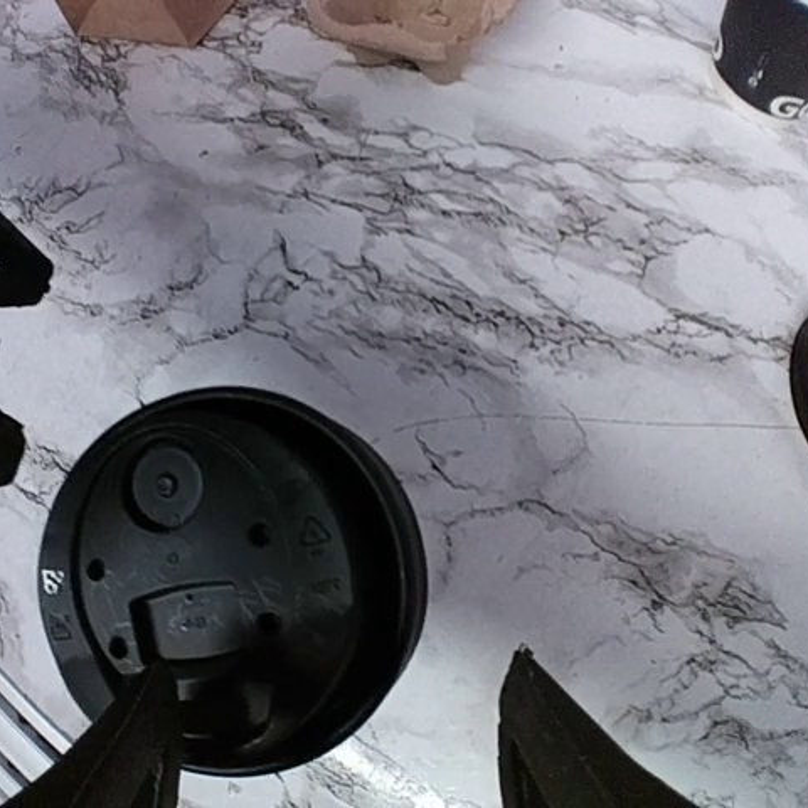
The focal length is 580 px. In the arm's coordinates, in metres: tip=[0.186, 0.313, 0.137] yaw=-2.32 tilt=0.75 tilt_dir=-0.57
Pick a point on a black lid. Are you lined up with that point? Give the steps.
Black lid: pixel (233, 539)
Going straight down, the gripper lands at: (352, 677)
Offset right in the picture ≈ -0.024 m
Offset up in the picture ≈ 0.028 m
Picture right, in the arm's axes = (cos(yaw), sin(yaw)) = (cos(-2.32), sin(-2.32)) = (-0.681, -0.732)
Picture up, in the arm's axes = (-sin(yaw), cos(yaw)) = (0.732, -0.681)
Move = offset right × picture right + offset up × picture up = -0.024 × (-0.681, -0.732) + 0.028 × (0.732, -0.681) = (0.037, -0.002) m
Target = tip + move = (0.186, 0.313) + (0.037, -0.002) = (0.223, 0.311) m
Length of the move = √(0.037² + (-0.002)²) = 0.037 m
Lined up (within 0.02 m)? 0.037 ≥ 0.02, so no
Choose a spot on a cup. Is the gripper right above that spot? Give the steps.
Cup: pixel (781, 51)
Going straight down, the gripper lands at: (352, 677)
Offset right in the picture ≈ 0.212 m
Offset up in the picture ≈ 0.234 m
Picture right, in the arm's axes = (cos(yaw), sin(yaw)) = (cos(-2.32), sin(-2.32)) = (-0.681, -0.732)
Picture up, in the arm's axes = (-sin(yaw), cos(yaw)) = (0.732, -0.681)
Move = offset right × picture right + offset up × picture up = 0.212 × (-0.681, -0.732) + 0.234 × (0.732, -0.681) = (0.027, -0.315) m
Target = tip + move = (0.186, 0.313) + (0.027, -0.315) = (0.213, -0.002) m
Length of the move = √(0.027² + (-0.315)²) = 0.316 m
Lined up (within 0.02 m)? 0.316 ≥ 0.02, so no
